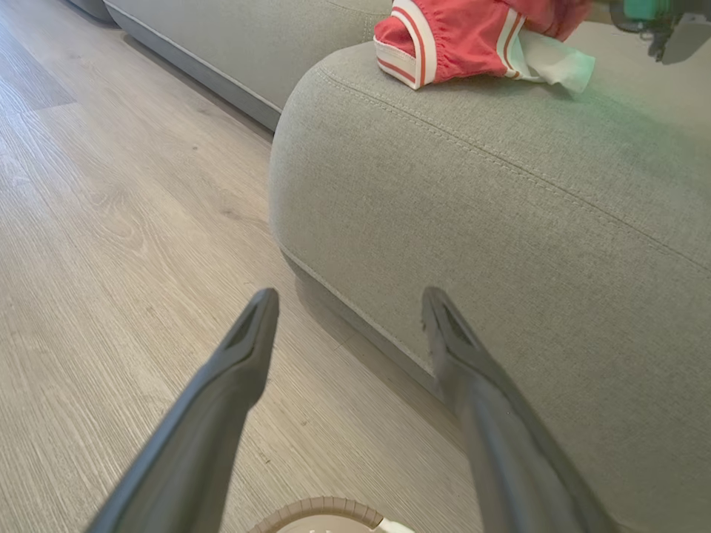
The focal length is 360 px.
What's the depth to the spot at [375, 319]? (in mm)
About 404 mm from the camera.
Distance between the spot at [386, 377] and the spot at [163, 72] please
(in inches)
I'd say 43 in.
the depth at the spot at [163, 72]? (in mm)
Looks like 1048 mm.
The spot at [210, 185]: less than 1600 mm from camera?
yes
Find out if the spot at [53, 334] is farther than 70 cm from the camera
no
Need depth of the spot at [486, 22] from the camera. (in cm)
Looks like 28 cm.
